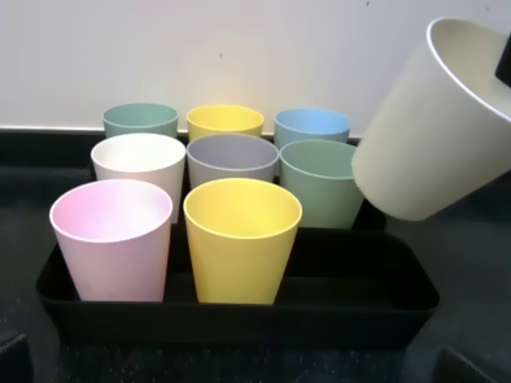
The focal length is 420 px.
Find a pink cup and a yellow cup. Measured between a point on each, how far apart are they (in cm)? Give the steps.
Pink cup: at (112, 213), depth ≈ 28.7 cm
Yellow cup: at (241, 212), depth ≈ 29.9 cm
Difference in the image plane ≈ 8.9 cm
Depth difference = 29.9 - 28.7 = 1.2 cm
Distance = sqrt(difference in the image plane^2 + depth difference^2) = sqrt(8.9^2 + 1.2^2) = 9.0 cm
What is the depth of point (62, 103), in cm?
46.6
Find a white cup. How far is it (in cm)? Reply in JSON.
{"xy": [458, 127], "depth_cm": 18.4}
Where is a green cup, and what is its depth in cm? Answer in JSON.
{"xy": [340, 200], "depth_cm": 32.7}
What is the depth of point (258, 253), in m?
0.245
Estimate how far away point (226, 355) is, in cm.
28.3
